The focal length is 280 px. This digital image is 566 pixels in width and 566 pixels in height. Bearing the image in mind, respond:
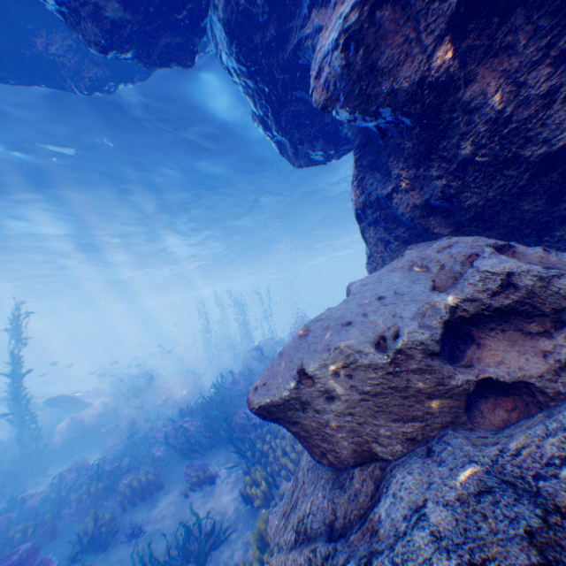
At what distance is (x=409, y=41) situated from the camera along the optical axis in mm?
2791

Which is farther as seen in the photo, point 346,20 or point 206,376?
point 206,376

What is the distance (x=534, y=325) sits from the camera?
279 cm

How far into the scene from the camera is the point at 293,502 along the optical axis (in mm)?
3480

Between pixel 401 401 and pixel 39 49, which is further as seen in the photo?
pixel 39 49

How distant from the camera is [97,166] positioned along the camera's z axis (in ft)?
40.5

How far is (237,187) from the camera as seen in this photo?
54.9 ft

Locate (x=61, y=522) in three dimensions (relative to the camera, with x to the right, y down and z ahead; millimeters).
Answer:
(-6544, 7066, 8359)

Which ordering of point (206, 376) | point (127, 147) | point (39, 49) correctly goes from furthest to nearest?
point (206, 376), point (127, 147), point (39, 49)

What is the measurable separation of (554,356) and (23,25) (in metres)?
10.6

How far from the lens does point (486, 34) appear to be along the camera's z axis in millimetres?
2588

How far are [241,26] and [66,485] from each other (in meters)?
14.6

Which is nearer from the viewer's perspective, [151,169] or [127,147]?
[127,147]

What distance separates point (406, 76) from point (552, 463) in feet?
11.9

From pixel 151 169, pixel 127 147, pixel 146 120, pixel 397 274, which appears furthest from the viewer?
pixel 151 169

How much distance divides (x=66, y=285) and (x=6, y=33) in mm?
32961

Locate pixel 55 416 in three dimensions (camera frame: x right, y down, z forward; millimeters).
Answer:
(-16584, 9757, 20609)

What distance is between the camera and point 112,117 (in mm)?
9828

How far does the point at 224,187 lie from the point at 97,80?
31.6ft

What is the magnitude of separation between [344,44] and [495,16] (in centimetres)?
133

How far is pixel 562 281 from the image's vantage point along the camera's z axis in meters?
2.61

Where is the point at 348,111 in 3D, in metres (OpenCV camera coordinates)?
(0.80, -2.10, 3.47)

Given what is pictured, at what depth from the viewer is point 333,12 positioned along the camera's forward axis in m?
3.33
